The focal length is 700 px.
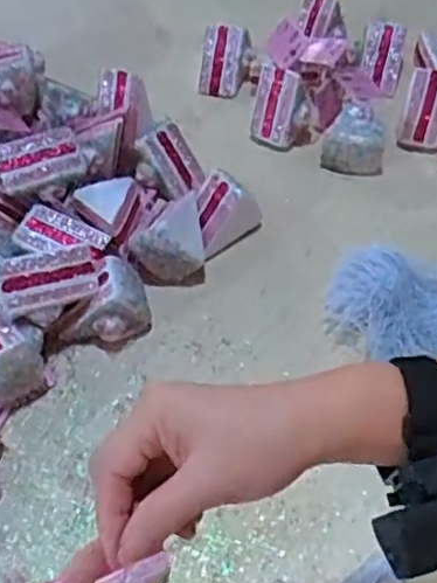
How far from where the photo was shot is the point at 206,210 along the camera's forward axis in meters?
0.720

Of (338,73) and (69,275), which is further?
(338,73)

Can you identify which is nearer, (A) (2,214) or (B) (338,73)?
(A) (2,214)

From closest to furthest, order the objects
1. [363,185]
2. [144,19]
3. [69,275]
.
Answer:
[69,275] < [363,185] < [144,19]

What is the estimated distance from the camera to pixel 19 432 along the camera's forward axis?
62.5 cm

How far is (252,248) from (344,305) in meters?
0.131

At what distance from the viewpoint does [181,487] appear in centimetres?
32.3

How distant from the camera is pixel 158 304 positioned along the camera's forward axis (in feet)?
2.308

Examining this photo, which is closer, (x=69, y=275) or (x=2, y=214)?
(x=69, y=275)

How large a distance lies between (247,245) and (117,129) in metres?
0.184

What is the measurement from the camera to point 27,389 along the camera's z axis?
2.068ft

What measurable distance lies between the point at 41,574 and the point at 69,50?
725 millimetres

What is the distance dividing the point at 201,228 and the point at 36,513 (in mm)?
315

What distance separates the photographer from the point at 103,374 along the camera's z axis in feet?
2.172

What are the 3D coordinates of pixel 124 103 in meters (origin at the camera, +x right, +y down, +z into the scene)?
(-0.104, -0.208, 0.770)

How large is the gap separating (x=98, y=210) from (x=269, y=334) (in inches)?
8.13

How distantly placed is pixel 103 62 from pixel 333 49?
0.345 meters

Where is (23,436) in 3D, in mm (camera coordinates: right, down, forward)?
(-172, 128, 623)

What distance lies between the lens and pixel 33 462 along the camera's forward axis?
0.609 meters

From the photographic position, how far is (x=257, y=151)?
0.851 meters

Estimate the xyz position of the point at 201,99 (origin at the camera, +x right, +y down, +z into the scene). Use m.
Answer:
(-0.022, -0.243, 0.884)

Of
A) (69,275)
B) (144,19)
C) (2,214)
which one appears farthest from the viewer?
(144,19)

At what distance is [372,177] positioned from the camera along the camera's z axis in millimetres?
802
